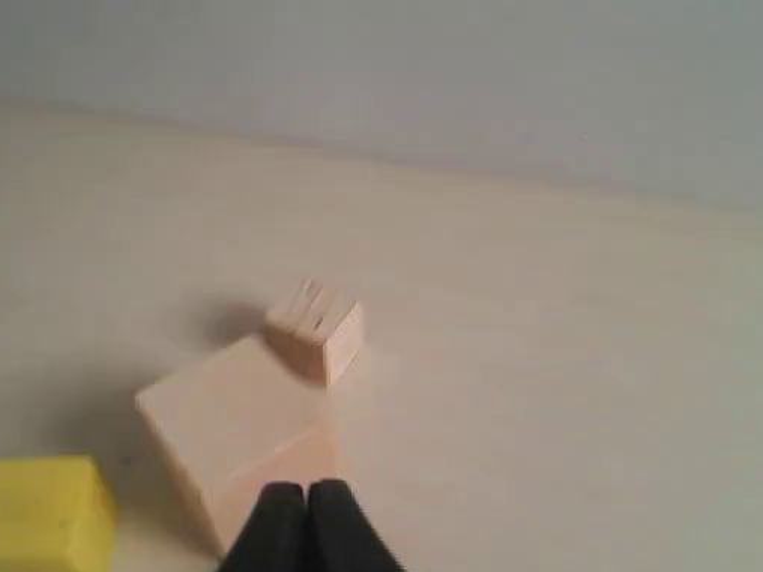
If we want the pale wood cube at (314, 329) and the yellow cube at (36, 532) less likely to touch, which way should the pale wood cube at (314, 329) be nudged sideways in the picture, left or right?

right

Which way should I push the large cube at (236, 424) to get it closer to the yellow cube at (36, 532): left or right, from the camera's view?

left

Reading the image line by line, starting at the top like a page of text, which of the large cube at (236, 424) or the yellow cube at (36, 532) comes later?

the yellow cube

